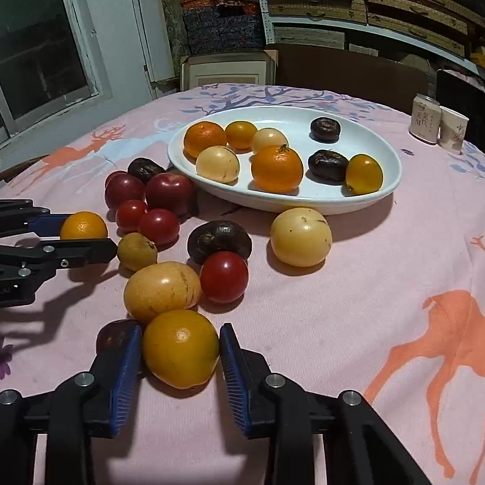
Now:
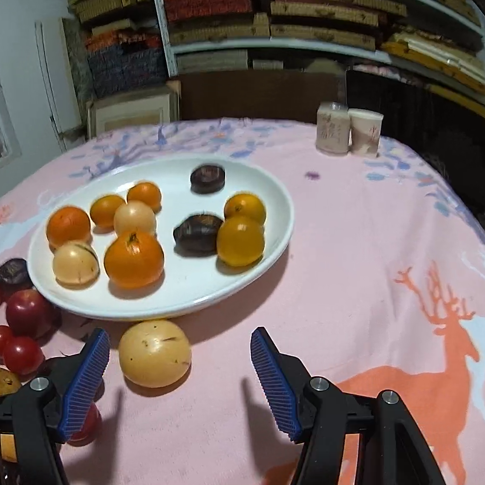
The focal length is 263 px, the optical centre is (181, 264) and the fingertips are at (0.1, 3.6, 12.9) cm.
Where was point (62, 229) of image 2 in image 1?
[202, 138]
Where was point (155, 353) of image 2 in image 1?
[311, 229]
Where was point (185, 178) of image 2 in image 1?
[305, 125]
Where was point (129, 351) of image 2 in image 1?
[288, 224]
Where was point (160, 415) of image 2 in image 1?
[301, 291]
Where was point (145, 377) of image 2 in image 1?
[296, 251]
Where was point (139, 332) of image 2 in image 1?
[296, 212]
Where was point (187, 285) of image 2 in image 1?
[321, 196]
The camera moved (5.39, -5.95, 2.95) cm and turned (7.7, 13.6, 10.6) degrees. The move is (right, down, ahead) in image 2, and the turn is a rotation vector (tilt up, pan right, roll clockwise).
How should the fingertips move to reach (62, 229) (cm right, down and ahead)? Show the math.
Match in image 1: (202, 138)
Lens distortion: too large to triangulate
Depth ≈ 23.1 cm
Right of the camera ≈ -11.4 cm
Down from the camera ≈ -3.4 cm
From the fingertips = (right, down, depth) − fingertips = (-11.4, -3.4, 23.1) − (0.1, 3.6, 12.9) = (-11.5, -7.0, 10.2) cm
If I closed now, would that point be between the fingertips? no
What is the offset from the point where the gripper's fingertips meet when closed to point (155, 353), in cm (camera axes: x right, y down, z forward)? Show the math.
Match in image 1: (311, 229)
Lens distortion: too large to triangulate
Depth ≈ 13.4 cm
Right of the camera ≈ -1.3 cm
Down from the camera ≈ 4.7 cm
From the fingertips = (right, down, depth) − fingertips = (-1.3, 4.7, 13.4) − (0.1, 3.6, 12.9) = (-1.4, 1.1, 0.5) cm
If I closed now, would that point be between the fingertips? maybe
